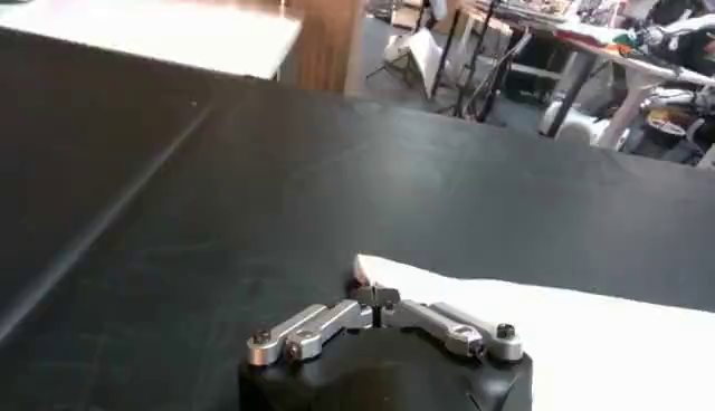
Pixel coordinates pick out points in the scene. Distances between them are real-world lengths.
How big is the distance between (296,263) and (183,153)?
152mm

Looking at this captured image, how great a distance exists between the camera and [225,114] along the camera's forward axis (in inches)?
14.79

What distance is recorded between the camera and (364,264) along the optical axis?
24.1 centimetres

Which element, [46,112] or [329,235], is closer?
[329,235]

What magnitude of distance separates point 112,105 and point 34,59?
0.452 ft

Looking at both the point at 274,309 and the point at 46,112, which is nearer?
the point at 274,309

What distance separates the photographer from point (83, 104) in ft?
1.129

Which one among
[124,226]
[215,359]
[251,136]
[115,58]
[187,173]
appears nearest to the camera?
[215,359]

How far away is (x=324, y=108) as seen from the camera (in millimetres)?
429

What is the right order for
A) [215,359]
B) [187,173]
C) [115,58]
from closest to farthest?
[215,359] → [187,173] → [115,58]

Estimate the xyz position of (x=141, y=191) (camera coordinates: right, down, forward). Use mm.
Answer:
(-155, -10, 266)

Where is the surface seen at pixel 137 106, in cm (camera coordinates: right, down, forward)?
(-21.2, -9.7, 35.8)

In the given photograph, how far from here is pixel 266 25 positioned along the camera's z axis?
72.1 cm

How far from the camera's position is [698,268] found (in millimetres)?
309

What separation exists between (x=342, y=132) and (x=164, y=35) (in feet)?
1.259

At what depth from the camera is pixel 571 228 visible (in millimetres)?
326

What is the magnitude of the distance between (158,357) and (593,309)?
0.262m

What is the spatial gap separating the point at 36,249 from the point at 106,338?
0.081 meters

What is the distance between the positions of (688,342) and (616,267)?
0.068 metres

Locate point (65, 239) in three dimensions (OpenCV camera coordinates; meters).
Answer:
(-0.174, 0.020, 0.220)

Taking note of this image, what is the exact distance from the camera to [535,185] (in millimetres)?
375

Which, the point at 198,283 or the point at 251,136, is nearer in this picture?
the point at 198,283

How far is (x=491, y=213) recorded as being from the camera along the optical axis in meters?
0.322
